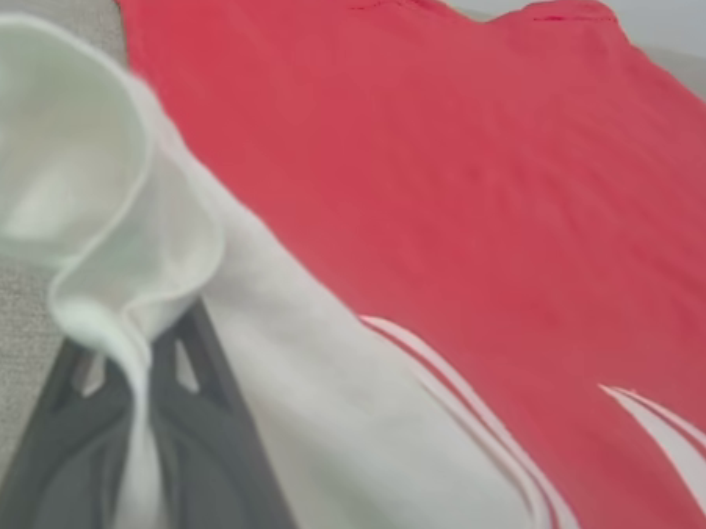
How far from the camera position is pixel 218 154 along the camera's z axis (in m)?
0.27

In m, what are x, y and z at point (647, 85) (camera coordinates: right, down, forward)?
(0.158, -0.100, 0.465)

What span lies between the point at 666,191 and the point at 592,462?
0.589 ft

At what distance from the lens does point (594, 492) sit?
219mm

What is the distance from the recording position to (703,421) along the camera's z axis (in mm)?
261

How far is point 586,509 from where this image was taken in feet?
0.70

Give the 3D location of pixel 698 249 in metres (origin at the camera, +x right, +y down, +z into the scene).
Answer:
(0.133, -0.006, 0.339)

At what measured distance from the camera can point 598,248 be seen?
316 mm

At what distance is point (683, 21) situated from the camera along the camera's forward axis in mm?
799

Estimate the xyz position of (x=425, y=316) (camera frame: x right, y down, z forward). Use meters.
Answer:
(0.021, 0.016, 0.250)

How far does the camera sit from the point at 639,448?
239 mm

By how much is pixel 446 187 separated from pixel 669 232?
0.315 ft

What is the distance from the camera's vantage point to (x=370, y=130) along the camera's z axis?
1.058 ft

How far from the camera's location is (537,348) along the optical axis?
0.853 ft

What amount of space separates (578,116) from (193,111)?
0.20 metres

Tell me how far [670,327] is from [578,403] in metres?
0.07

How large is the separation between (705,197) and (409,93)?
13.7 centimetres
